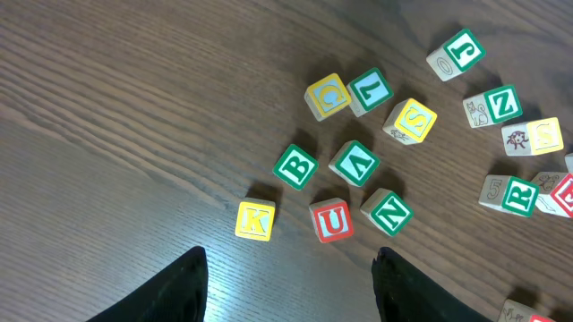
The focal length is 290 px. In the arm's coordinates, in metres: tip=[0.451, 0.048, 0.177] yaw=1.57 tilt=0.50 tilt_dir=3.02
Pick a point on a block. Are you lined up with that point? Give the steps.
Block: pixel (460, 53)
Going straight down, the gripper lands at: (275, 207)
Gap right in the image ≈ 0.162 m
Gap up in the image ≈ 0.137 m
Image right, in the arm's axes = (cos(yaw), sin(yaw)) = (cos(1.57), sin(1.57)) = (0.001, 1.000)
Image up, in the arm's axes = (-sin(yaw), cos(yaw)) = (-1.000, 0.001)
Move = gap right × image right + gap up × image up = 0.162 × (0.001, 1.000) + 0.137 × (-1.000, 0.001) = (-0.137, 0.162) m
New position = tip + move = (0.451, 0.048) + (-0.137, 0.162) = (0.314, 0.210) m
Distance to move = √((-0.137)² + 0.162²) = 0.212 m
Lined up (within 0.02 m)? 0.212 ≥ 0.02, so no
